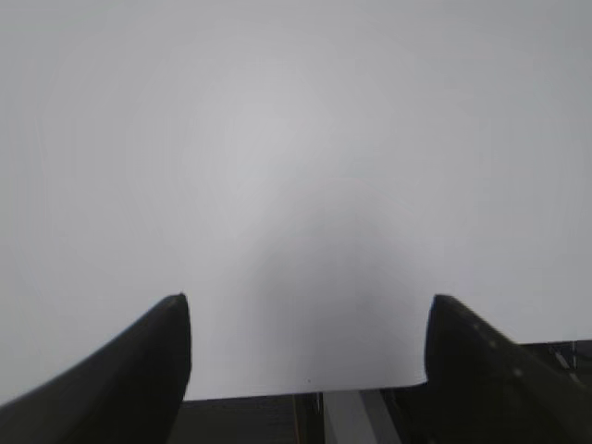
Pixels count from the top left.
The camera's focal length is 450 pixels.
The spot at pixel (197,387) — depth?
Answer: It's about 31.4 centimetres away.
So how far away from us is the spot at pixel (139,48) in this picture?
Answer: Around 32.0 centimetres.
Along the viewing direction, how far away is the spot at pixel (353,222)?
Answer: It's roughly 31.2 centimetres from the lens.
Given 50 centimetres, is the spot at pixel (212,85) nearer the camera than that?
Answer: Yes
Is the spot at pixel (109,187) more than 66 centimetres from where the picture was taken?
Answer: No
